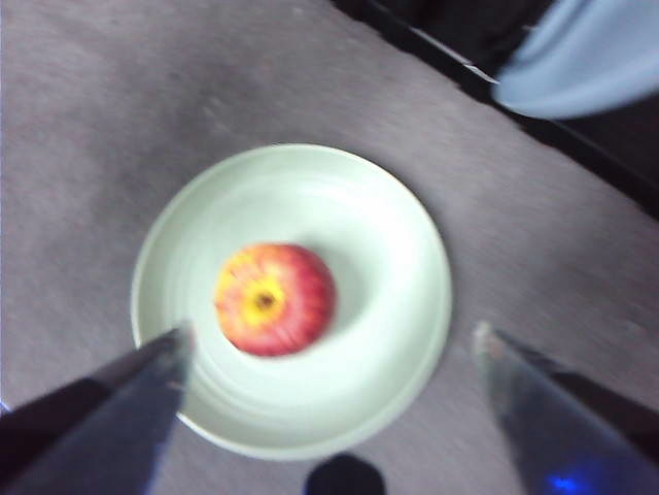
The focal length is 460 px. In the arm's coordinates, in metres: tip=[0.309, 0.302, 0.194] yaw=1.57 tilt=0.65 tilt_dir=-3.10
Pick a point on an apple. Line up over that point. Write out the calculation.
Apple: at (274, 299)
Where the gripper would land: (341, 361)
Offset right in the picture ≈ -0.035 m
Offset up in the picture ≈ 0.028 m
Picture right, in the arm's axes = (cos(yaw), sin(yaw)) = (cos(1.57), sin(1.57)) = (0.001, 1.000)
Picture up, in the arm's axes = (-sin(yaw), cos(yaw)) = (-1.000, 0.001)
Move = offset right × picture right + offset up × picture up = -0.035 × (0.001, 1.000) + 0.028 × (-1.000, 0.001) = (-0.028, -0.035) m
Goal = tip + move = (0.309, 0.302) + (-0.028, -0.035) = (0.281, 0.267) m
Distance to move = √((-0.028)² + (-0.035)²) = 0.045 m
Lined up already (within 0.02 m)? 0.045 ≥ 0.02, so no
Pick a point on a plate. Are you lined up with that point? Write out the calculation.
Plate: at (380, 248)
Where the gripper would land: (341, 361)
Offset right in the picture ≈ 0.026 m
Offset up in the picture ≈ 0.074 m
Picture right, in the arm's axes = (cos(yaw), sin(yaw)) = (cos(1.57), sin(1.57)) = (0.001, 1.000)
Picture up, in the arm's axes = (-sin(yaw), cos(yaw)) = (-1.000, 0.001)
Move = offset right × picture right + offset up × picture up = 0.026 × (0.001, 1.000) + 0.074 × (-1.000, 0.001) = (-0.074, 0.026) m
Goal = tip + move = (0.309, 0.302) + (-0.074, 0.026) = (0.235, 0.328) m
Distance to move = √((-0.074)² + 0.026²) = 0.078 m
Lined up (within 0.02 m)? 0.078 ≥ 0.02, so no
